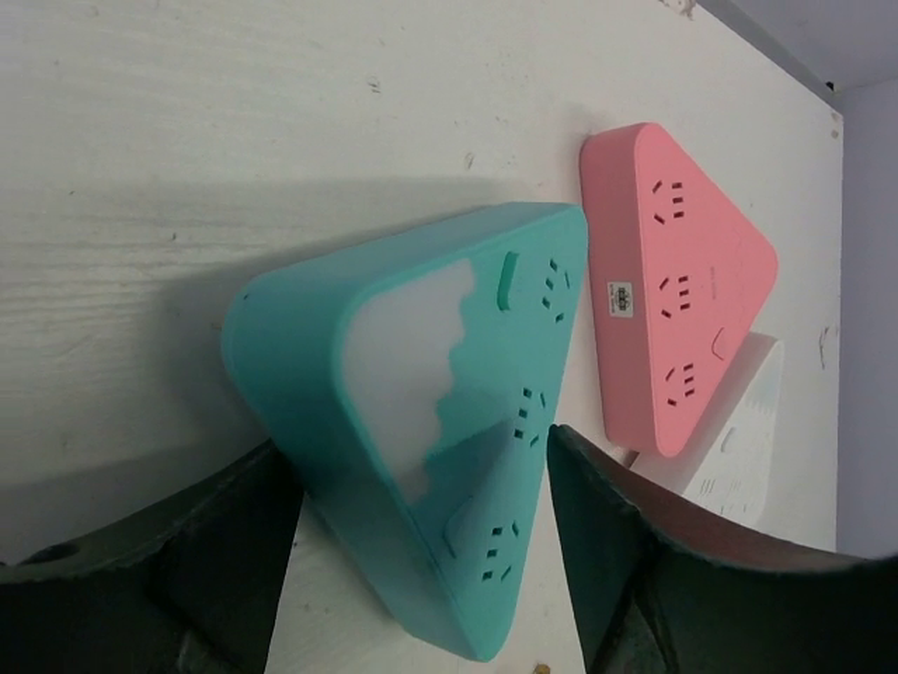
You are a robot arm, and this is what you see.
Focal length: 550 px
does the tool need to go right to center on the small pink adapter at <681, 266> Yes.
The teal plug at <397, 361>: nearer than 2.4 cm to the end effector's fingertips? No.
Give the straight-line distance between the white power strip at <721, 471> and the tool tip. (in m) 0.204 m.
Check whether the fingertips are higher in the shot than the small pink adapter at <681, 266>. No.
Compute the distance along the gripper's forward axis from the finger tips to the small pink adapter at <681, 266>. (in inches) 4.2 in.
